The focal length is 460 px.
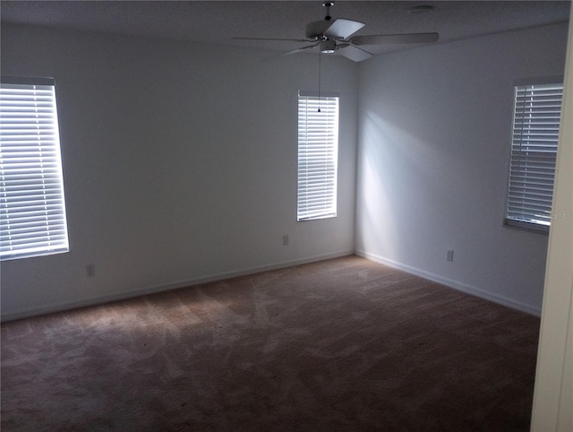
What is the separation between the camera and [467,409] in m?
2.81

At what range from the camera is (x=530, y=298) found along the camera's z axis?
423 cm

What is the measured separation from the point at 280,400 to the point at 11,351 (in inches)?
85.1

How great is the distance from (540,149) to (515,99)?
1.67 feet

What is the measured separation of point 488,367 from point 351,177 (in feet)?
10.3

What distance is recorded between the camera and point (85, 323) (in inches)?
160

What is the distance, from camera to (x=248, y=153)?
5.11 metres

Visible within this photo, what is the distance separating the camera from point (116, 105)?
430 centimetres

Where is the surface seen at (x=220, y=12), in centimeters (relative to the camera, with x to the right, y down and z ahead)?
(-48, -149, 338)

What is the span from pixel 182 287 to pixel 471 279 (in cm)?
302

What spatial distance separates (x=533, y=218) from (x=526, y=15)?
1720mm

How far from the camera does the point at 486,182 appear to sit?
4.48 meters

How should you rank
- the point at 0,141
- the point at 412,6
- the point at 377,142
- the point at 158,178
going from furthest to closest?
the point at 377,142, the point at 158,178, the point at 0,141, the point at 412,6

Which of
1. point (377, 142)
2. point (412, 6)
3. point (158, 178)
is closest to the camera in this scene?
point (412, 6)

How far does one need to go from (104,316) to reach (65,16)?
2.53 meters

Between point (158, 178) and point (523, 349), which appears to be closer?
point (523, 349)

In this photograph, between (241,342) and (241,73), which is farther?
(241,73)

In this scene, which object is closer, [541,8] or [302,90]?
[541,8]

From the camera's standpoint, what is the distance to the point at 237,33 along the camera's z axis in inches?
164

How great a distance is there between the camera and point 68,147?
4.14 m

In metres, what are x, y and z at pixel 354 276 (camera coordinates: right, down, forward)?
(0.78, 0.69, 5.29)

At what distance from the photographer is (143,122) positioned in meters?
4.46

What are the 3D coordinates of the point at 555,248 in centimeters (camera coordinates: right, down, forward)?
(36, 4, 62)
